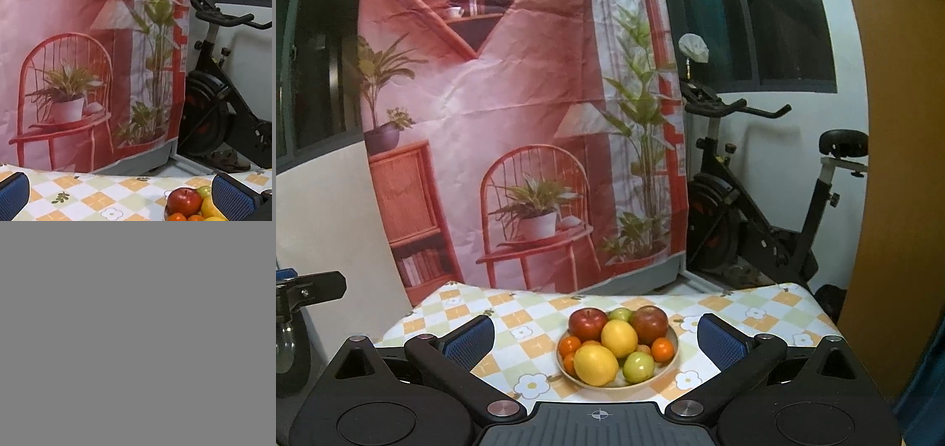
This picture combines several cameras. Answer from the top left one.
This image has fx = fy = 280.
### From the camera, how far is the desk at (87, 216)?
531 mm

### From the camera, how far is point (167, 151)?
1624 mm

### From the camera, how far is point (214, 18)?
1217 mm

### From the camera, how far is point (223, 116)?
1489 mm

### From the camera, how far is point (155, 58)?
1323 mm

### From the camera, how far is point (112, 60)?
1143 mm

